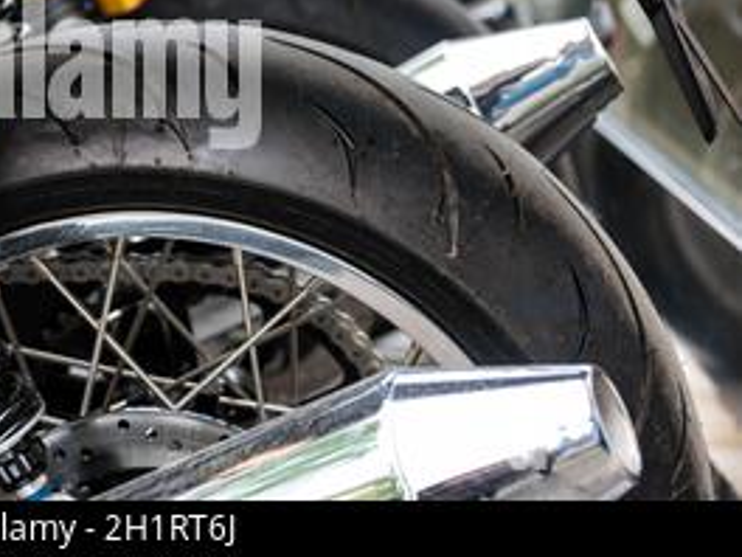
The camera's distance to the spot at pixel (675, 305) comes out to 2.29 meters.
The motorcycle tire located at (282, 184) sits 1.66 meters from the camera.
From the viewpoint of this photo, the wheel rim is 1.71 meters away.
Judging by eye, the chrome exhaust pipe located at (425, 445) is 1.55 meters from the camera.
The z-distance from the camera to the spot at pixel (577, 277) is 1.67 meters.
From the viewpoint of this photo, the spot at pixel (212, 322) is 1.98 meters away.
The spot at pixel (501, 223) is at a depth of 1.66 meters.
Measured in 3D, the distance from the motorcycle tire located at (282, 184) to the chrome exhaust pipe located at (425, 445) is 0.20 meters.
